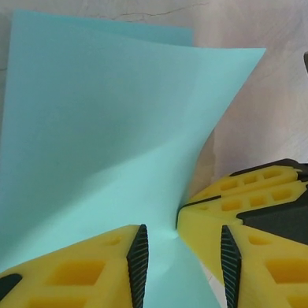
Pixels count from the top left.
The sheet at pixel 91,138 has a depth from the camera of 11.0 cm.
The in-plane displacement between the gripper axis and the sheet at pixel 91,138 amounts to 3.2 cm left and 1.9 cm up.
